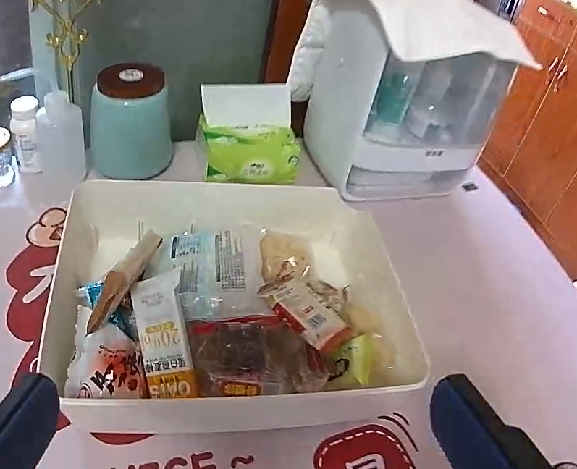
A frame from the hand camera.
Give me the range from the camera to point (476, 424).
8.8 centimetres

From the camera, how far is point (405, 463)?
37.8 centimetres

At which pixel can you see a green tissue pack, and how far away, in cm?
(248, 153), 57.9 centimetres

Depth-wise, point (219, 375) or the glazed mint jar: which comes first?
point (219, 375)

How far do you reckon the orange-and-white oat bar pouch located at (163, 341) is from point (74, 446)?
12.8 centimetres

